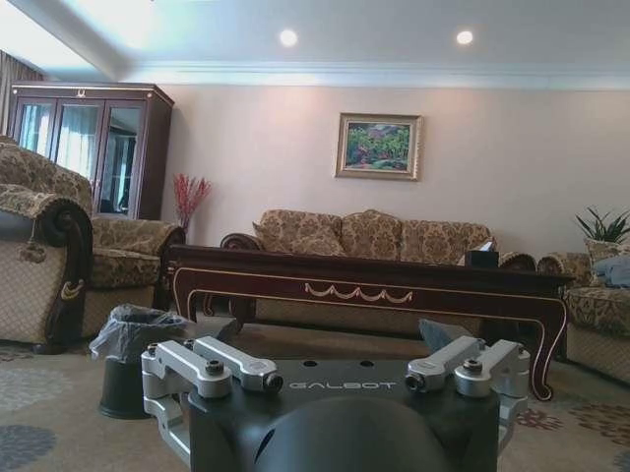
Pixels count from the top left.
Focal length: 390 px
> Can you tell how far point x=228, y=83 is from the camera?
13.2ft
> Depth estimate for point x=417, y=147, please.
12.1ft
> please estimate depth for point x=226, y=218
12.8ft
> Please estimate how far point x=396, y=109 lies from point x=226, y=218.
6.6ft
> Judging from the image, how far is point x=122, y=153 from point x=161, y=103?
2.1ft
